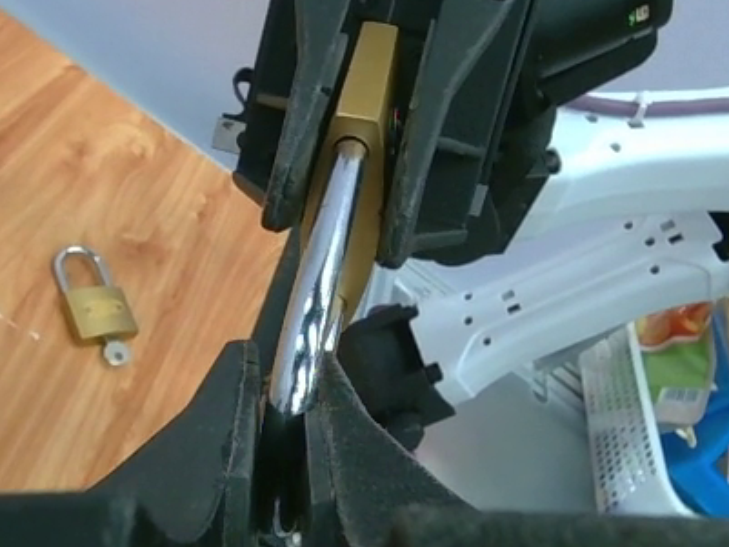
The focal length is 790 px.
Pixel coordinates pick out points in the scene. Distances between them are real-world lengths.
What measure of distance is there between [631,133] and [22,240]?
0.417 m

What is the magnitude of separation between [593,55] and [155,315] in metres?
0.406

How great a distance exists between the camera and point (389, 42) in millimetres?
165

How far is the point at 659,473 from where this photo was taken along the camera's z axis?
2.436ft

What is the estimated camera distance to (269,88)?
200 mm

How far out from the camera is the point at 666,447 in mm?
806

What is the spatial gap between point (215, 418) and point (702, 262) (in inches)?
17.29

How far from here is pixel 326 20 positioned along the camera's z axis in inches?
6.81

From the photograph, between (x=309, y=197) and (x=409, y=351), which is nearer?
(x=309, y=197)

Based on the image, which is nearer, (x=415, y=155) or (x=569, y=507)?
(x=415, y=155)

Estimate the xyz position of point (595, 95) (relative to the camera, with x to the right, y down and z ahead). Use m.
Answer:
(0.108, -0.084, 0.382)

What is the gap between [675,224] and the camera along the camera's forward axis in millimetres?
489

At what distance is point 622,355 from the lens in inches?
34.69

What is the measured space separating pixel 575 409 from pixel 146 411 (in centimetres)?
55.2

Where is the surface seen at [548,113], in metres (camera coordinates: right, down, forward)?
(0.073, -0.065, 0.327)

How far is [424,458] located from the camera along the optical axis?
708 millimetres

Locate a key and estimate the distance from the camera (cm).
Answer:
(119, 353), 55.0 cm

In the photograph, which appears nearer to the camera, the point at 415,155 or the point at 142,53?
the point at 415,155
